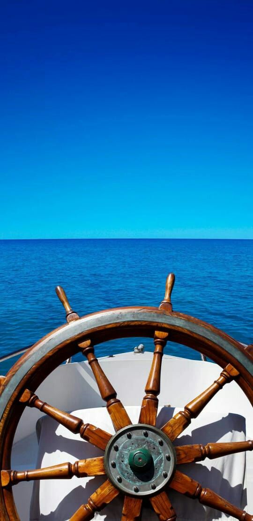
Q: How far does the camera sit from the wheel spoke @ (106,389)?
A: 1.72 m.
Q: The green patina hub cap @ (139,460) — depth?
A: 1.60 m.
Q: Work out how far the turned wooden spoke handle @ (168,293) is from the camera's viewpoint.
A: 1.86 m.
Q: How far away from the viewer does pixel (110,325) sit?
A: 1.72 m.
Q: Report the depth value at pixel (60,437).
A: 1.82 m.
Q: Tell me the distance from the camera to pixel (19,391).
A: 1.68 m.
